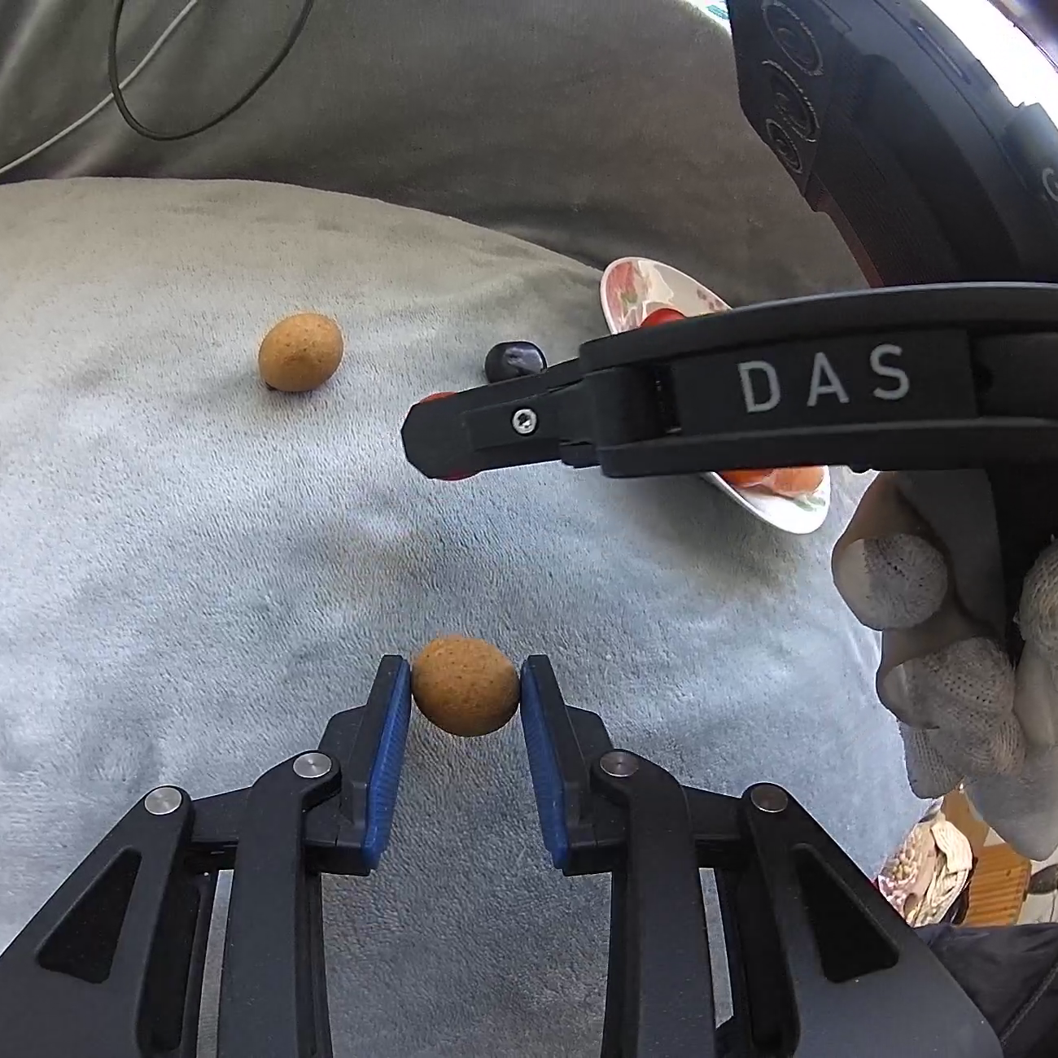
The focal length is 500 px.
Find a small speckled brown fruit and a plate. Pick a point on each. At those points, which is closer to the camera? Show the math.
Small speckled brown fruit: at (465, 686), depth ≈ 11.2 cm
Plate: at (618, 286), depth ≈ 22.8 cm
Compare the depths: 11.2 < 22.8
Answer: small speckled brown fruit
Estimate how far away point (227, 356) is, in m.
0.155
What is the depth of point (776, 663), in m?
0.200
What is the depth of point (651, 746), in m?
0.154
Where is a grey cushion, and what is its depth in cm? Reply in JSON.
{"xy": [69, 570], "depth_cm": 10.9}
